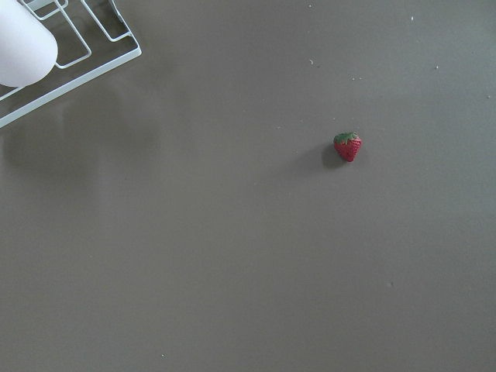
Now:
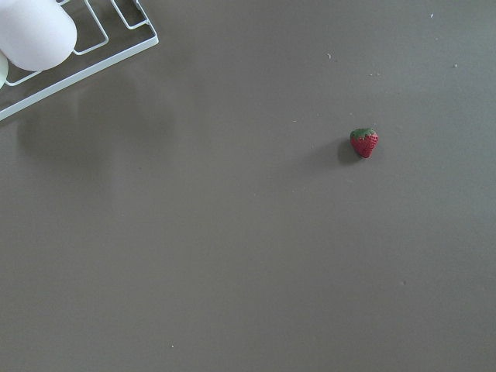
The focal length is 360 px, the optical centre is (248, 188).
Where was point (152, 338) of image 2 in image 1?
[141, 348]
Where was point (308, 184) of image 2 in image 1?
[294, 190]
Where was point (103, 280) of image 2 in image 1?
[91, 292]
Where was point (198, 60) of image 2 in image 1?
[181, 70]
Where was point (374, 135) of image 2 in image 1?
[357, 139]
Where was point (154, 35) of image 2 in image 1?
[137, 46]
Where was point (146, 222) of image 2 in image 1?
[133, 232]
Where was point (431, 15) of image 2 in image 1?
[411, 18]
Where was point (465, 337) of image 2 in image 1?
[453, 337]
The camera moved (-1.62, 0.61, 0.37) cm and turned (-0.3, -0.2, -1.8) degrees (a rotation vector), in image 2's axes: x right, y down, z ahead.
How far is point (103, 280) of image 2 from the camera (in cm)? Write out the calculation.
Match in image 1: (91, 292)
Lens distortion: small
Without the rotation = (91, 292) rotated by (0.3, 0.2, 1.8) degrees = (90, 285)
Disparity in x = 90 − 103 = -13 px
Pixels from centre = 90 − 248 = -158 px
Depth = (focal length × move right − pixels from centre × move ahead) / disparity = (360 × (-1.62) − (-158) × 0.37) / (-13) = (-583.2 − (-58.46)) / (-13) = -524.74 / (-13) = 40.4 cm
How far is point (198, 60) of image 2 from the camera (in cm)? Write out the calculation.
Match in image 1: (181, 70)
Lens distortion: small
Without the rotation = (181, 70) rotated by (0.3, 0.2, 1.8) degrees = (186, 66)
Disparity in x = 186 − 198 = -12 px
Pixels from centre = 186 − 248 = -62 px
Depth = (focal length × move right − pixels from centre × move ahead) / disparity = (360 × (-1.62) − (-62) × 0.37) / (-12) = (-583.2 − (-22.94)) / (-12) = -560.26 / (-12) = 46.7 cm
